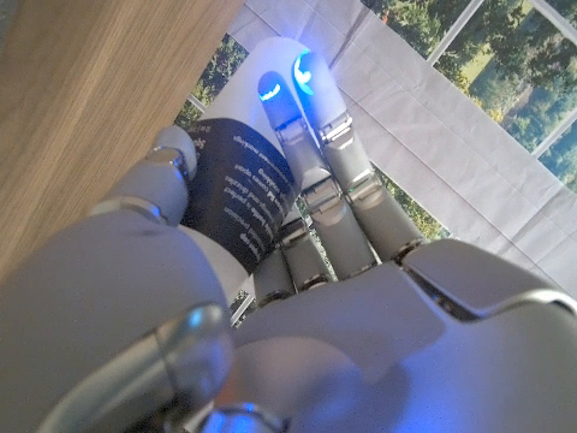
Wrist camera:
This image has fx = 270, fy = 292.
### Can you tell how far the spot at (101, 31) is from the camera? Reply in plain English.
The picture puts the spot at (101, 31) at a depth of 0.297 m.

### For this photo, is the spot at (468, 225) or the spot at (250, 147) closer to the camera? Reply in plain English.
Looking at the spot at (468, 225) and the spot at (250, 147), the camera sits closer to the spot at (250, 147).

### What's the distance from my viewpoint to the spot at (172, 42)? Reply in plain English.
The spot at (172, 42) has a depth from the camera of 0.378 m.

### From the camera, how far is the spot at (408, 148)? Reply in plain English.
The spot at (408, 148) is at a depth of 0.411 m.

### what is distance of the spot at (471, 134) to the camera
Reply in plain English.
The spot at (471, 134) appears at a camera distance of 0.383 m.

### Where along the depth axis is the spot at (161, 51), counting from the camera? Reply in plain English.
The camera is separated from the spot at (161, 51) by 0.374 m.

### Say how far the spot at (101, 31) is from the spot at (408, 148). Reply in plain English.
Measured point to point, the spot at (101, 31) and the spot at (408, 148) are 0.403 m apart.

